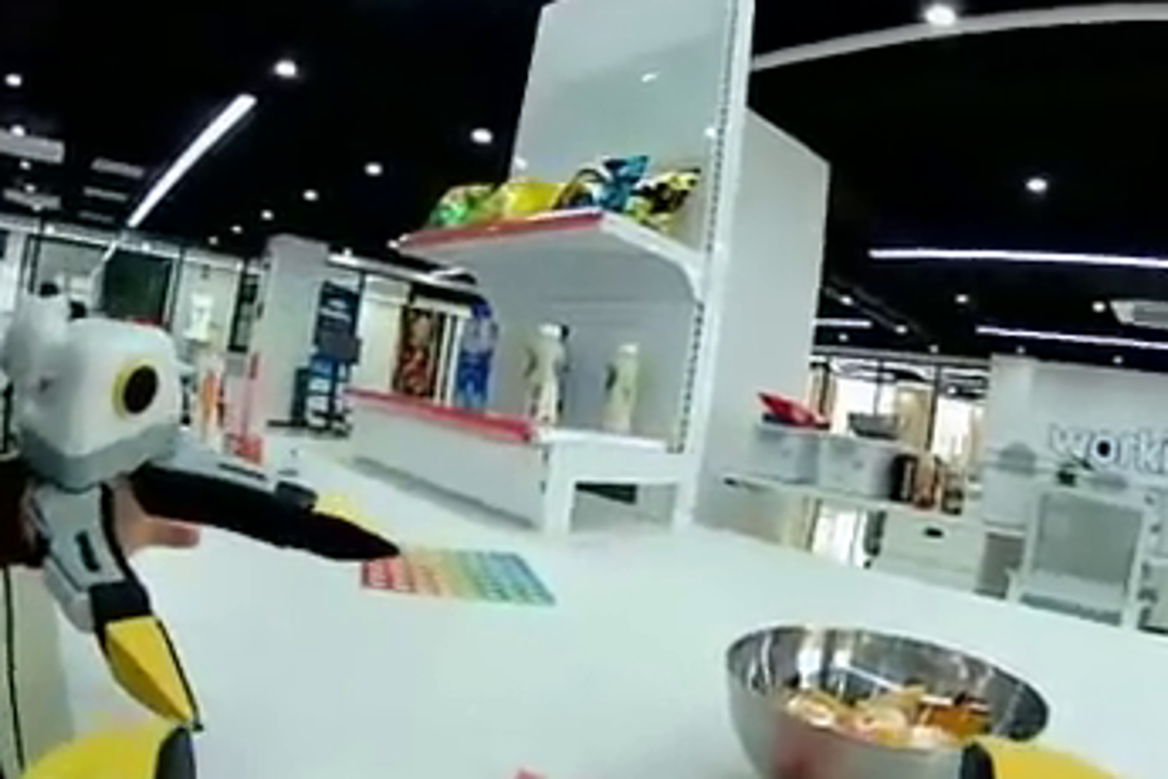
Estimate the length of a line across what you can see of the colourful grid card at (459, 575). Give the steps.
Physical span ~ 20.6 cm
Edges: (363, 569), (539, 580)
Span in the image = sqrt((539 - 363)**2 + (580 - 569)**2) = 176 px
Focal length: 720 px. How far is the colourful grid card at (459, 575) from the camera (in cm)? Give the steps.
Distance = focal length * physical span / span in the image = 720 * 20.6 / 176 = 84.3 cm
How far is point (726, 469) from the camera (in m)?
3.27
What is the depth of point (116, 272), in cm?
549.4
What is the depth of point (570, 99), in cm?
173.5
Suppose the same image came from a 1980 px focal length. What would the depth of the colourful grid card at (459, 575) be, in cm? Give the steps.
Distance = focal length * physical span / span in the image = 1980 * 20.6 / 176 = 231.8 cm
